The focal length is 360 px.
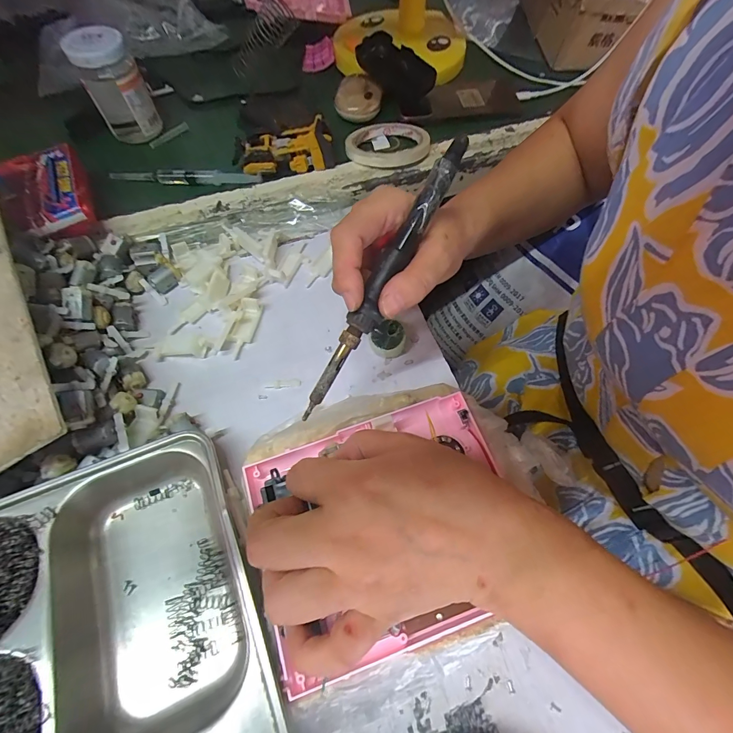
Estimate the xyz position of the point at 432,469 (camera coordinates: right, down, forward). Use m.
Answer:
(0.033, 0.052, 0.183)

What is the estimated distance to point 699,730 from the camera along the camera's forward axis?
0.15 m

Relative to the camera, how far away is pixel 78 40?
0.38 meters

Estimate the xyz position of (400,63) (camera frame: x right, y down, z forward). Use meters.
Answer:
(0.045, -0.398, 0.479)

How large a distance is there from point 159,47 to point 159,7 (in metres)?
0.14

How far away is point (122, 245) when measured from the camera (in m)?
0.36

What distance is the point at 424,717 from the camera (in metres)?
0.22

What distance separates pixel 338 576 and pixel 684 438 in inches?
7.65

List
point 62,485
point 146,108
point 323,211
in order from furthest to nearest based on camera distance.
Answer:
point 146,108
point 323,211
point 62,485

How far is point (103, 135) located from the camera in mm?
449

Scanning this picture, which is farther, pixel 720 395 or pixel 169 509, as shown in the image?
pixel 169 509

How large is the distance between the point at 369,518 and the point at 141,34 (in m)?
0.71

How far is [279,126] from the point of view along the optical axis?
46.2cm

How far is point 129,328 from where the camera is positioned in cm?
33.1

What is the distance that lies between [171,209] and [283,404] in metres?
0.25

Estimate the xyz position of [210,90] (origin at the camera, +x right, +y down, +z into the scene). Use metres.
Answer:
(-0.217, -0.382, 0.505)

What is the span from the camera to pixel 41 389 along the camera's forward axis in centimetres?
22.7

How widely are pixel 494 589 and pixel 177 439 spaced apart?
0.730 ft

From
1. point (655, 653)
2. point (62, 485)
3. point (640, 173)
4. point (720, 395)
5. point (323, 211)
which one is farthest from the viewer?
point (323, 211)

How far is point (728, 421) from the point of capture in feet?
0.56

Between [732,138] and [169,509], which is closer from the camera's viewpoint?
[732,138]

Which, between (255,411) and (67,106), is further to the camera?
(67,106)

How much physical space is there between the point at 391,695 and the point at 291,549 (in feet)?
0.38
